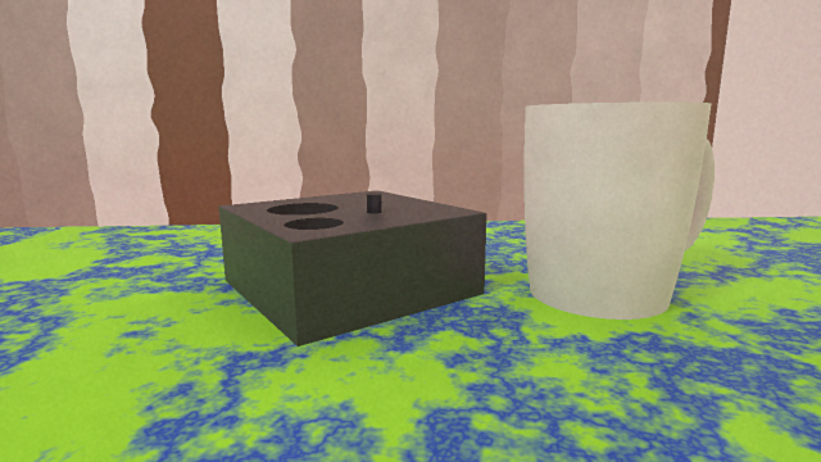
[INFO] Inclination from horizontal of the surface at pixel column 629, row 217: 86 deg
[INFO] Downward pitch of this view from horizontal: 13 deg
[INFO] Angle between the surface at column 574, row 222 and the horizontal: 86 deg
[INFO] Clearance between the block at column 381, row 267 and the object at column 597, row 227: 2.4 centimetres
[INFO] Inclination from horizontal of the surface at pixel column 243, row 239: 90 deg
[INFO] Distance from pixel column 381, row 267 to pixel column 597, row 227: 11.4 centimetres
